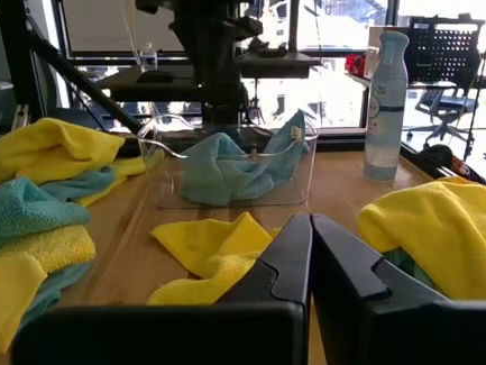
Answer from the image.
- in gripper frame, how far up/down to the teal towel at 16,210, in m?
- down by 0.10 meters
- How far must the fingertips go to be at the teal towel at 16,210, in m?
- around 0.33 meters
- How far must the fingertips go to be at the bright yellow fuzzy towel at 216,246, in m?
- around 0.33 meters
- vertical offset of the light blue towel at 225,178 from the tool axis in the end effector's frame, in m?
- down by 0.14 meters
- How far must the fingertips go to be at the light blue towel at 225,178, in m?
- around 0.41 meters
